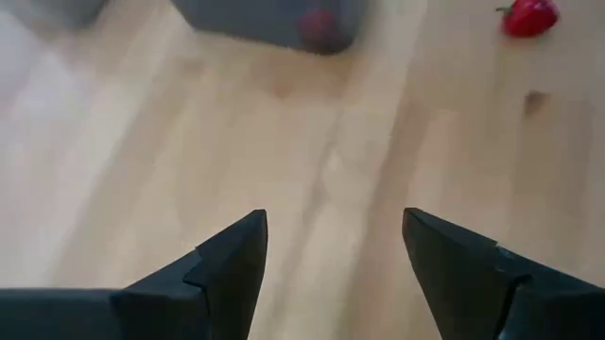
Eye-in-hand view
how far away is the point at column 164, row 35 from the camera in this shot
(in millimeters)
Estimated at 311 mm.
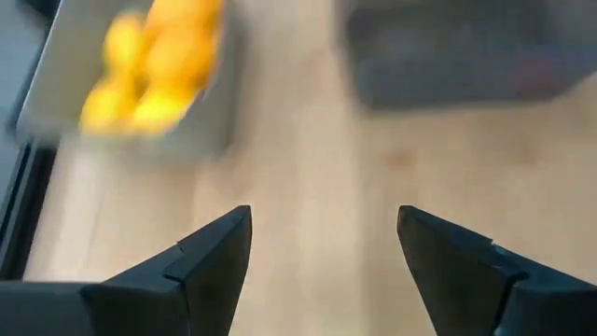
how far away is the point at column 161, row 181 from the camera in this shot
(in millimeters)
Estimated at 272 mm.
